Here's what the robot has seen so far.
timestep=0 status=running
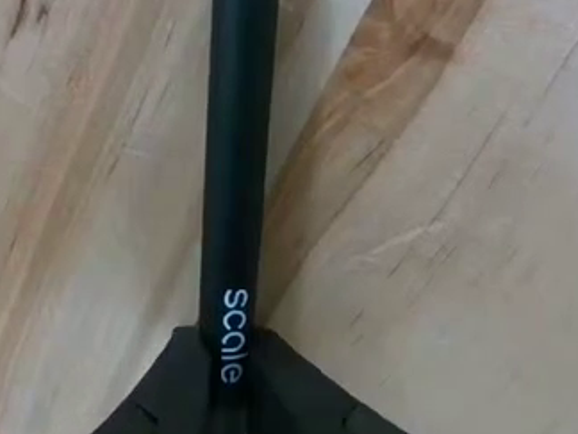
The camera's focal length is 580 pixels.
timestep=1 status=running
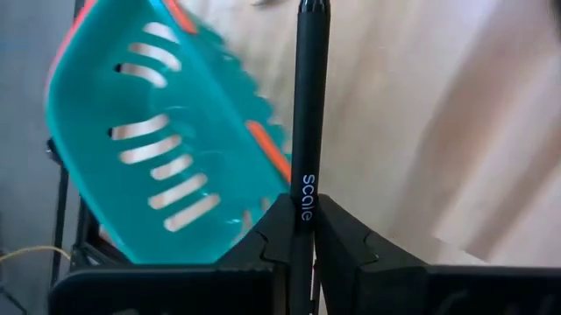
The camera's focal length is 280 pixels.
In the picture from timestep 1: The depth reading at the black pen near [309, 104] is 9 cm.
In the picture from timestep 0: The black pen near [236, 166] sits 9 cm from the camera.
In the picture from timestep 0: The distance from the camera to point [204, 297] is 9 cm.
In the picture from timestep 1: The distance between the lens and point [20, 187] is 211 cm.
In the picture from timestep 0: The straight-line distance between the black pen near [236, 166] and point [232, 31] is 2 cm.
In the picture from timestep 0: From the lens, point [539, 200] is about 11 cm away.
